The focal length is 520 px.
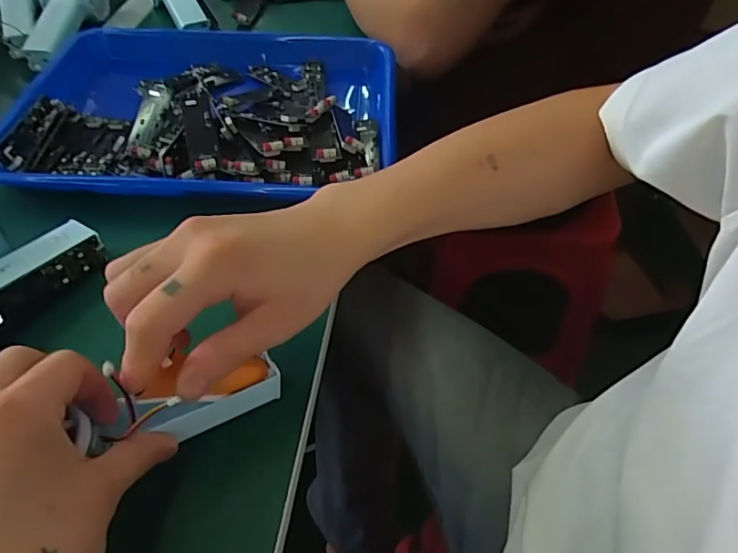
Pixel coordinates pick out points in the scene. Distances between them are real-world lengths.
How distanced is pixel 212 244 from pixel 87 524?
0.124 m

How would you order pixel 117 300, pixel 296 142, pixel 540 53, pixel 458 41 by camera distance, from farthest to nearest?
pixel 540 53 > pixel 458 41 > pixel 296 142 > pixel 117 300

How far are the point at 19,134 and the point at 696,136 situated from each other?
494mm

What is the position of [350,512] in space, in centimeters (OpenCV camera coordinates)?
(-2.7, 33.6, 73.5)

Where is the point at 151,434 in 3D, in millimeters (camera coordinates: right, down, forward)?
(-109, 79, 258)

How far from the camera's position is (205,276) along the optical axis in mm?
230

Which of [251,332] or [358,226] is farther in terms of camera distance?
[358,226]

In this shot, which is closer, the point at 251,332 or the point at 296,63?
the point at 251,332

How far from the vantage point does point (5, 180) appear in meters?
0.389

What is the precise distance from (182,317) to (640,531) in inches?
11.66

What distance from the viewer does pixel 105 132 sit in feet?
1.493

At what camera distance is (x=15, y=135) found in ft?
1.397

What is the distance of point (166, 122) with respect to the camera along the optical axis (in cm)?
44.4

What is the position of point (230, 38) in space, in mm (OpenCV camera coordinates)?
(-144, -248, 542)

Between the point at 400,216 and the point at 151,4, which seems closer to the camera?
the point at 400,216

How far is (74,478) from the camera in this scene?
0.204m

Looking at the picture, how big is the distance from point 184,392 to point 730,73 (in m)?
0.325

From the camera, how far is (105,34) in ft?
1.798

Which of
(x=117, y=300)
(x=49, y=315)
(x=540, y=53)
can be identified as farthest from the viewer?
(x=540, y=53)

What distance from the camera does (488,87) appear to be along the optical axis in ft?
2.390

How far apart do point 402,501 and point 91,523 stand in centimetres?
61.0

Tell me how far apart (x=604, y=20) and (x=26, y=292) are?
0.696m

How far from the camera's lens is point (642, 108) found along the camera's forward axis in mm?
329
